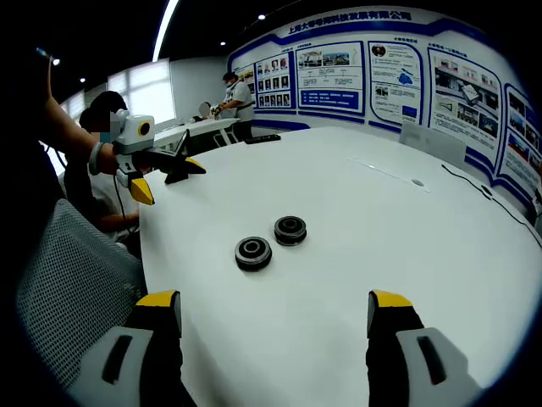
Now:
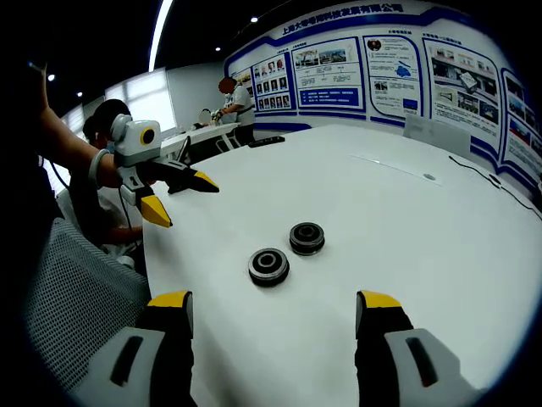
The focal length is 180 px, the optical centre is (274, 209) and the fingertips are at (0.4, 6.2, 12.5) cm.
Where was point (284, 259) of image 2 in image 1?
[267, 246]
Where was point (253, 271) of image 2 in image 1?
[238, 255]
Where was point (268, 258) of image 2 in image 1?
[253, 245]
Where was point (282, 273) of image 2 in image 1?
[264, 259]
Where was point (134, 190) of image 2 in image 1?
[127, 173]
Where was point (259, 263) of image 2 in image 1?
[244, 249]
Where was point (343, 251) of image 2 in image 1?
[327, 245]
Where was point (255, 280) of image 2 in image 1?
[239, 263]
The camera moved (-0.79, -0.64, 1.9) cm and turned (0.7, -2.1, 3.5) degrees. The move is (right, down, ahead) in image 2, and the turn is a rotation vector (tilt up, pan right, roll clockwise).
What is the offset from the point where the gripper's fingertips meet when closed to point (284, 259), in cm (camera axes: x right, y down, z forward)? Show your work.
In image 1: (267, 246)
Lens distortion: small
With the camera's turn undone = (267, 246) rotated by (-0.7, 2.1, -3.5) degrees = (276, 248)
Shift in y = 248 - 259 = -11 px
Pixels from centre = 248 - 209 = 39 px
Depth = (focal length * move down - pixels from centre * move ahead) / shift = (180 * (-0.64) - 39 * 1.9) / (-11) = (-115.2 - 74.1) / (-11) = -189.3 / (-11) = 17.2 cm
Right of the camera = (x - centre x) * depth / focal length = (284 - 274) * 17.2 / 180 = 1.0 cm
Down from the camera = (y - centre y) * depth / focal length = (259 - 209) * 17.2 / 180 = 4.8 cm
Offset = (right, down, depth) - fingertips = (1.0, 4.8, 17.2) - (0.4, 6.2, 12.5) = (0.6, -1.4, 4.7) cm
Would the fingertips close on that exact spot? no
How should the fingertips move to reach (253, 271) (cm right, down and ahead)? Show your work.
In image 1: (238, 255)
Lens distortion: too large to triangulate
Depth by eye ≈ 17.1 cm
Right of the camera ≈ -2.1 cm
Down from the camera ≈ 6.2 cm
Offset = (right, down, depth) - fingertips = (-2.1, 6.2, 17.1) - (0.4, 6.2, 12.5) = (-2.5, 0.0, 4.6) cm
Would the fingertips close on that exact spot? no
